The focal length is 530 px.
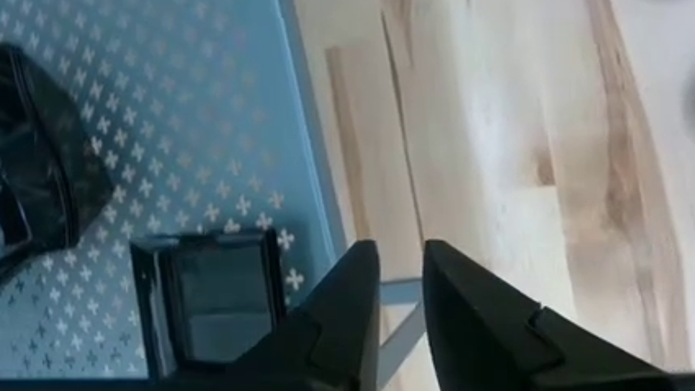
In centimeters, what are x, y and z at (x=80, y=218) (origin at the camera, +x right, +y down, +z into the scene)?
(-11.2, 0.9, 22.5)

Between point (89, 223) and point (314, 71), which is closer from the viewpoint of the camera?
point (89, 223)

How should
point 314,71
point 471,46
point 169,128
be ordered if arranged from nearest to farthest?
point 169,128 → point 471,46 → point 314,71

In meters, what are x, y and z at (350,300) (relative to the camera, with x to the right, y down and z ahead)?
(0.001, 0.015, 0.078)

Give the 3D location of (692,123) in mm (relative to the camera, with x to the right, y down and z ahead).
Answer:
(185, -39, 277)

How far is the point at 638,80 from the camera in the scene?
285mm

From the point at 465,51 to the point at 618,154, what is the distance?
0.350 feet

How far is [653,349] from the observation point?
299mm

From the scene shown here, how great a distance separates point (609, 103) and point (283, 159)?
196 millimetres

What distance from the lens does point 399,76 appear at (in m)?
0.34

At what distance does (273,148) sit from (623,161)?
0.666 ft

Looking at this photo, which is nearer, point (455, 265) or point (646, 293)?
point (455, 265)

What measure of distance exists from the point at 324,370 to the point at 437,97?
11.33 inches

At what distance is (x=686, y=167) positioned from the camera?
281 millimetres

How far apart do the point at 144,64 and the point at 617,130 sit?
247 millimetres

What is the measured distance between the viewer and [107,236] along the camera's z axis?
0.24 meters

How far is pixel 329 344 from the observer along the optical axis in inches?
2.59

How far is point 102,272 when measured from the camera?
24.9 centimetres

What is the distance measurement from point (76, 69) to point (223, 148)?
0.09 meters

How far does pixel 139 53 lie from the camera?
0.23 meters

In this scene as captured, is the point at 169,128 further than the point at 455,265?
Yes

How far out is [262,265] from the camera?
0.664ft

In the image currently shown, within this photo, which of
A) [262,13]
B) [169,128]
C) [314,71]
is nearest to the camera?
[262,13]
